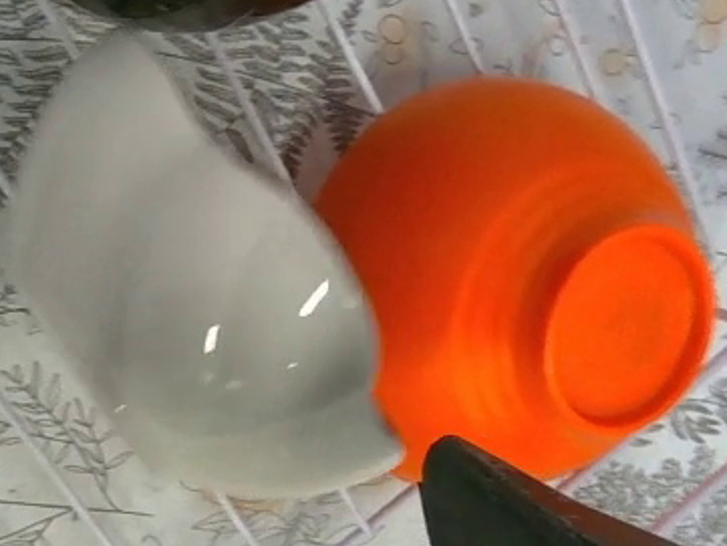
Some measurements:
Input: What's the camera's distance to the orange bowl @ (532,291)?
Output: Approx. 0.197 metres.
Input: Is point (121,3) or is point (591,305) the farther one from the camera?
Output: Point (591,305).
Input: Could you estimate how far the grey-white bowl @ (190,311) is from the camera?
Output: Approx. 0.168 metres.
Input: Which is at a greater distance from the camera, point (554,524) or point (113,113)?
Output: Point (113,113).
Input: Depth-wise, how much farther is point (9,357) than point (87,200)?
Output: Approx. 0.054 metres.
